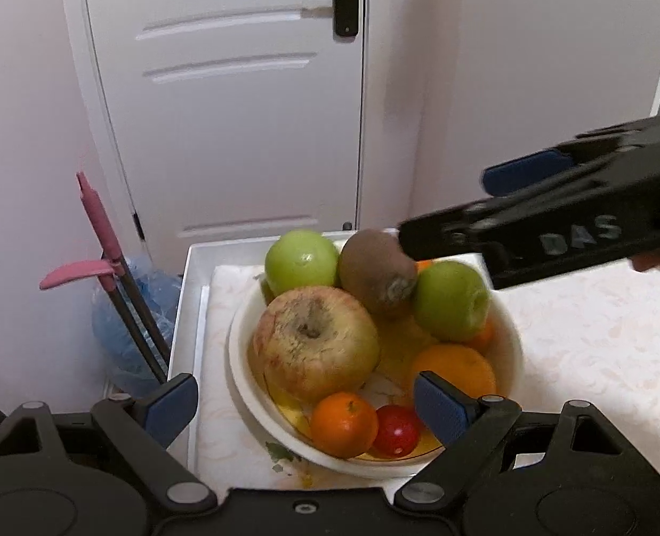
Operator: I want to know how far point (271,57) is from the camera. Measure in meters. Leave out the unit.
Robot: 0.974
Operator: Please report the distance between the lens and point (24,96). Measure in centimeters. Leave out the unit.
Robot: 61.9
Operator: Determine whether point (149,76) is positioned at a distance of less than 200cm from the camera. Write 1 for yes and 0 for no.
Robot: 1
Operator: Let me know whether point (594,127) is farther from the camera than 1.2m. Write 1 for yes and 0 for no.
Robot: 0
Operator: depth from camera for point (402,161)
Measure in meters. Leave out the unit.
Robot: 1.259
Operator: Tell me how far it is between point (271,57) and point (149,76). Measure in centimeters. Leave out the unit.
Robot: 34.7
